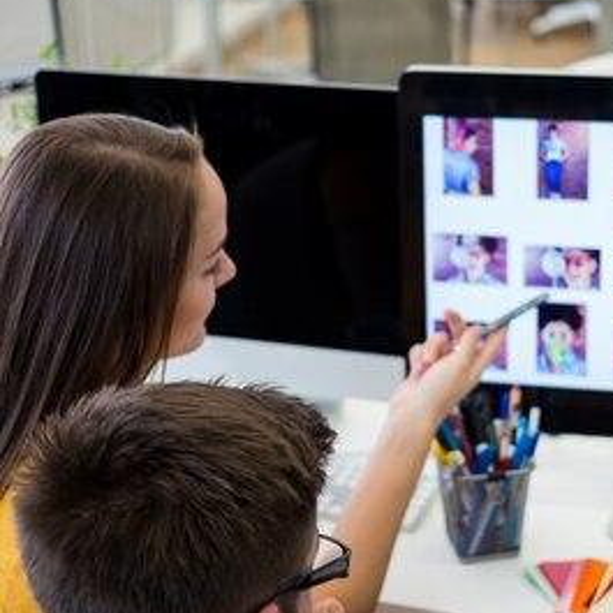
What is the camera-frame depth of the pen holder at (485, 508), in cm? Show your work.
Opposite edges: (465, 469), (466, 562)
True size across the view ≈ 9.9 cm
Apparent size = sqrt((466 - 465)^2 + (562 - 469)^2) = 93 px
Focal length ≈ 1490 px
Depth = focal length * true size / apparent size = 1490 * 9.9 / 93 = 158.6 cm
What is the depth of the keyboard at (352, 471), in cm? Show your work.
Opposite edges: (322, 492), (437, 492)
True size across the view ≈ 13.3 cm
Apparent size = 437 - 322 = 115 px
Depth = focal length * true size / apparent size = 1490 * 13.3 / 115 = 172.3 cm
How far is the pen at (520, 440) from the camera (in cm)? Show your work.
Opposite edges: (524, 418), (519, 468)
True size across the view ≈ 5.3 cm
Apparent size = sqrt((524 - 519)^2 + (468 - 418)^2) = 50 px
Depth = focal length * true size / apparent size = 1490 * 5.3 / 50 = 157.9 cm
